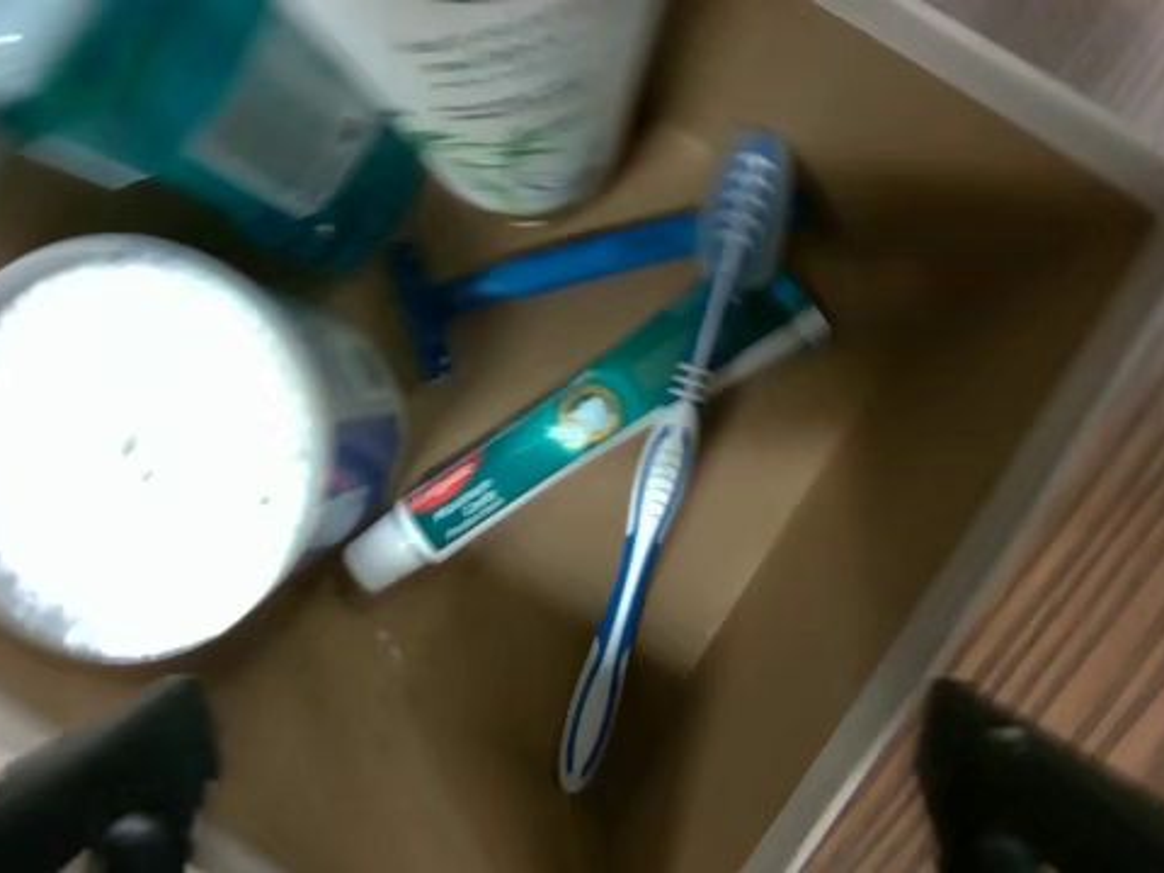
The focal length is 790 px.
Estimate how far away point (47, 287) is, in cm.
14.9
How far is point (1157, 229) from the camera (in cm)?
12.6
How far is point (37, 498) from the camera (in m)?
0.153
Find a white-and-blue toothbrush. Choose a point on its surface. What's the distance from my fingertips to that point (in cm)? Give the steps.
Where the fingertips would meet: pixel (560, 717), depth: about 9.5 cm
White-and-blue toothbrush: pixel (748, 209), depth: about 18.7 cm
Ahead = object depth - fingertip depth = 18.7 - 9.5 = 9.2 cm
Right of the fingertips: about 4.4 cm
Down from the fingertips: about -8.8 cm
Total distance = sqrt(ahead^2 + right^2 + down^2) = sqrt(9.2^2 + 4.4^2 + (-8.8)^2) = 13.5 cm
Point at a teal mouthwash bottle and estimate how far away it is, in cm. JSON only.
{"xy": [183, 93], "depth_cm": 11.7}
